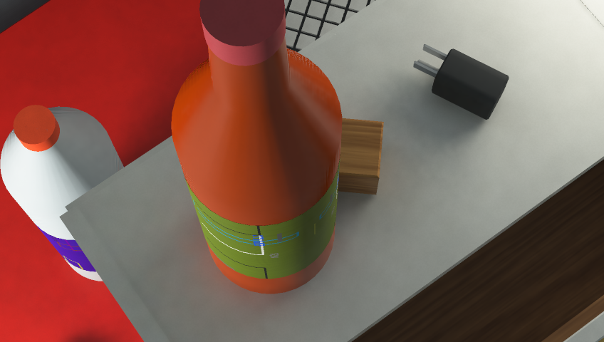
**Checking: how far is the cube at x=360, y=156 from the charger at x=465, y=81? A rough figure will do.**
~80 mm

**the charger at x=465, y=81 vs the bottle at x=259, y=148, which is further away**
the charger

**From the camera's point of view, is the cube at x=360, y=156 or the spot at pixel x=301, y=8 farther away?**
the spot at pixel x=301, y=8

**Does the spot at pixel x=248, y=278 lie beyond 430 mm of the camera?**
yep

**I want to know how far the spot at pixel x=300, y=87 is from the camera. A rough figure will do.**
~484 mm

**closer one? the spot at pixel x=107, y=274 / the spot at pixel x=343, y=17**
the spot at pixel x=107, y=274

